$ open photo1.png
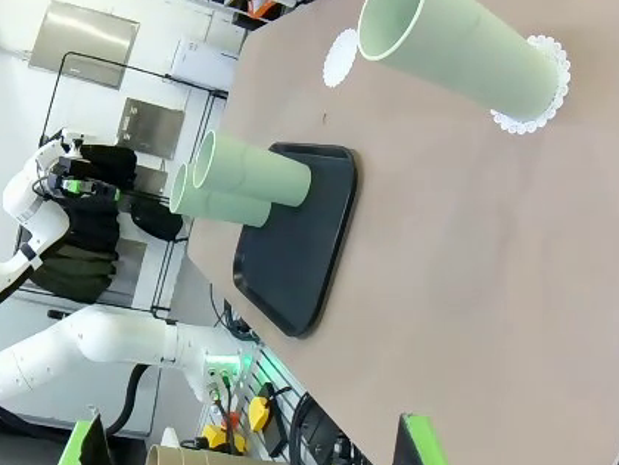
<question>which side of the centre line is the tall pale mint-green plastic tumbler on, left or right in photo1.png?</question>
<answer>Right.</answer>
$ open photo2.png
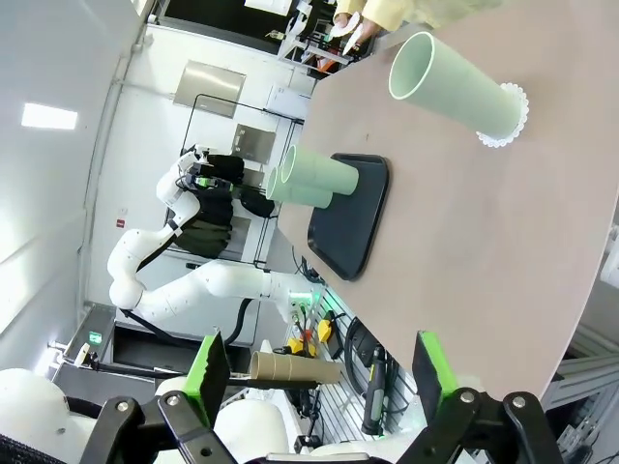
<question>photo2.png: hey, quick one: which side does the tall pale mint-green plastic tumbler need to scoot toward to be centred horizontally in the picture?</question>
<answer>Left.</answer>
